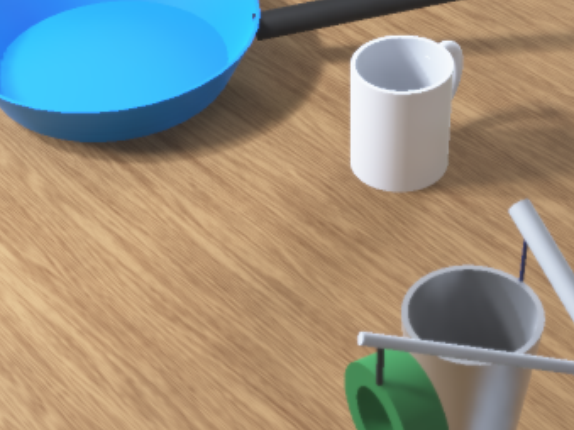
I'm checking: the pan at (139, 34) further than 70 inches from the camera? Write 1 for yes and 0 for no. 0
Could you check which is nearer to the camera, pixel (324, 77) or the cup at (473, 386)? The cup at (473, 386)
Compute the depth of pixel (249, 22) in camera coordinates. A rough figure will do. Roughly 43 inches
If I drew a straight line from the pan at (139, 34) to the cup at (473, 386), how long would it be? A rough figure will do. Roughly 23 inches
